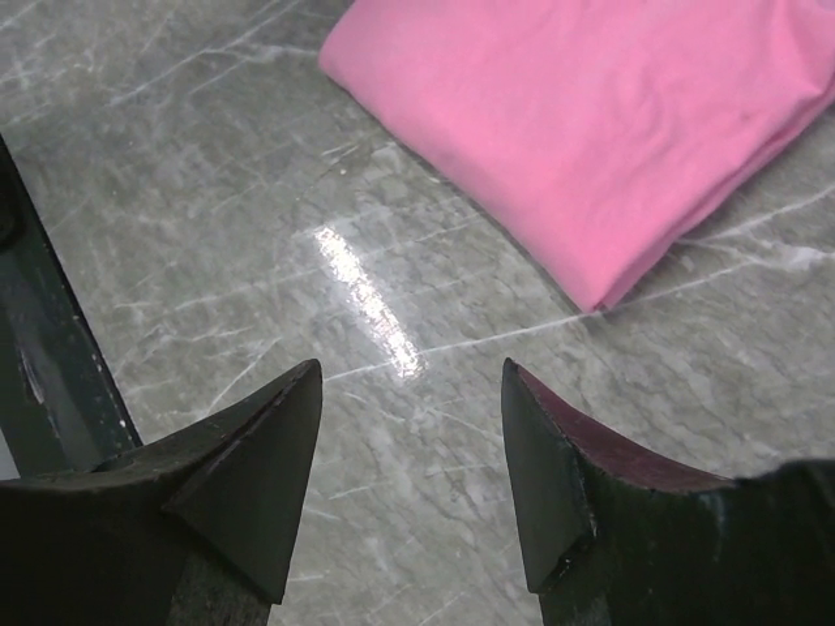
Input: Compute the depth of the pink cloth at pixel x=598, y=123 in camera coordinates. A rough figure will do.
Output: That's 28 cm.
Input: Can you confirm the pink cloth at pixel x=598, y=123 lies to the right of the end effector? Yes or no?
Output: yes
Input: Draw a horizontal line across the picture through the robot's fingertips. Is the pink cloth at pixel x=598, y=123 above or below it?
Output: In the picture, the pink cloth at pixel x=598, y=123 is above the robot's fingertips.
